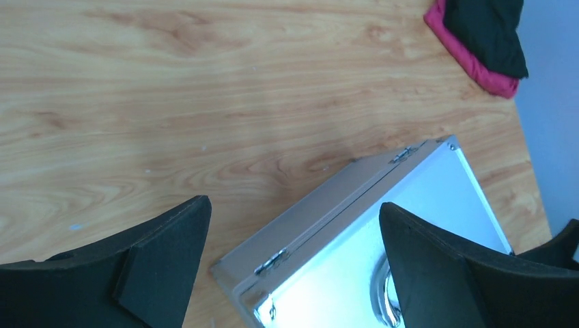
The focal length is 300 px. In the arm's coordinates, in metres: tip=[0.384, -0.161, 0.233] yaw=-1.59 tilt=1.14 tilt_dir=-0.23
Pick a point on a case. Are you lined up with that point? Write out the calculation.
Case: at (304, 277)
Going straight down, the gripper lands at: (218, 218)
Offset right in the image ≈ 0.035 m
Offset up in the image ≈ -0.044 m
Image right, in the arm's axes = (cos(yaw), sin(yaw)) = (cos(-1.59), sin(-1.59)) = (-0.019, -1.000)
Image up, in the arm's axes = (-sin(yaw), cos(yaw)) = (1.000, -0.019)
Move = offset right · image right + offset up · image up = 0.035 · (-0.019, -1.000) + (-0.044) · (1.000, -0.019) = (-0.045, -0.034) m
New position = tip + move = (0.384, -0.161) + (-0.045, -0.034) = (0.339, -0.195) m
Distance to move = √((-0.045)² + (-0.034)²) = 0.056 m
Lined up (within 0.02 m)? 0.056 ≥ 0.02, so no
